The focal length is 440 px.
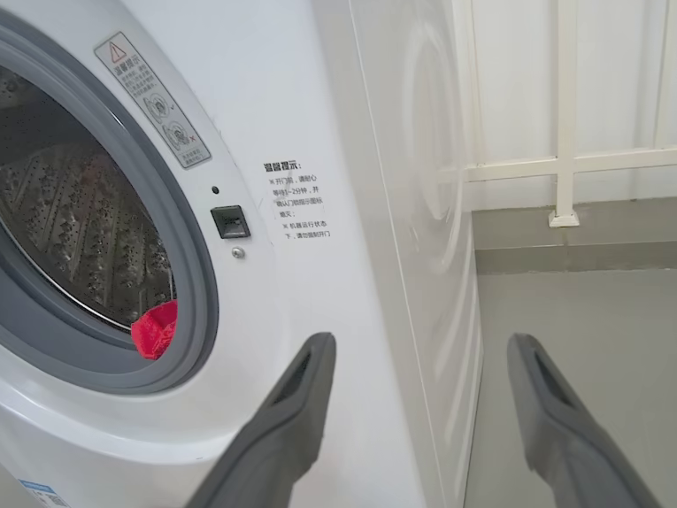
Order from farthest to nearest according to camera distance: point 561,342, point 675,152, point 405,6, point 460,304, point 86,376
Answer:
point 675,152 > point 561,342 > point 460,304 > point 86,376 > point 405,6

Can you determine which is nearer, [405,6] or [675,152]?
[405,6]

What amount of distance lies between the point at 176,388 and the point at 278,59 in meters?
0.336

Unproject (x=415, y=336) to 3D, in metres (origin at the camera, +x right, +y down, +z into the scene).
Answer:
(0.063, 0.069, 0.353)

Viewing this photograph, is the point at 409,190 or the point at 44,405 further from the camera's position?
the point at 44,405

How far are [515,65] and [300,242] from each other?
3.525 feet

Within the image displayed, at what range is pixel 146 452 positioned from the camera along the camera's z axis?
1.615 feet

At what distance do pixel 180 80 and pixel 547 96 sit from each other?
109.8cm

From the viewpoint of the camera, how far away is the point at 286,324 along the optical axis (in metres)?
0.332

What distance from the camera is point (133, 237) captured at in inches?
31.34

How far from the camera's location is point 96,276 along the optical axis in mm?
728

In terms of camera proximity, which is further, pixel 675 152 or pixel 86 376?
pixel 675 152

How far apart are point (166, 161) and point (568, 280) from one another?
99.3cm

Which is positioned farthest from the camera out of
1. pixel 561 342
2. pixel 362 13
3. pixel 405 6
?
pixel 561 342

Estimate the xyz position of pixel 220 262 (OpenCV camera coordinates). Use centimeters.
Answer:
(-8.8, 0.8, 34.5)

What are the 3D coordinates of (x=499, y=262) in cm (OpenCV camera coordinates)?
(42.6, 2.0, 111.9)

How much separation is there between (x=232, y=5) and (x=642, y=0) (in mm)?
1157

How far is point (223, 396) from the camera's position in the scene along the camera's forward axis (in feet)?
1.384

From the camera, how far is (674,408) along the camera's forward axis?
610 mm

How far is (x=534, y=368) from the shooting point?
0.286 feet

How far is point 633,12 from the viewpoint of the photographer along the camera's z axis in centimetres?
99.0

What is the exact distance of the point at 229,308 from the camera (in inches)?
14.32

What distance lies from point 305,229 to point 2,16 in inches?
9.24
